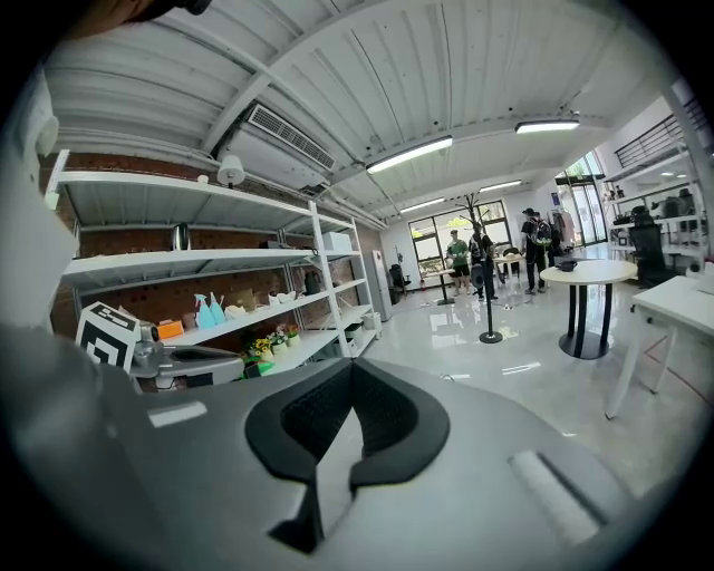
### Looking from the camera, how much further away is point column 462, row 222 than point column 214, row 375? In cm, please.
457

### Which of these two is further from the camera: point column 499, row 286, point column 252, row 340?
point column 499, row 286

### point column 214, row 263 further than 44 cm from cam
True or false?
true

### Is point column 453, row 283 at less than 290 cm from the camera? True or false?
false

### From where this photo was taken, how far away is point column 426, row 160? In cm, please.
253

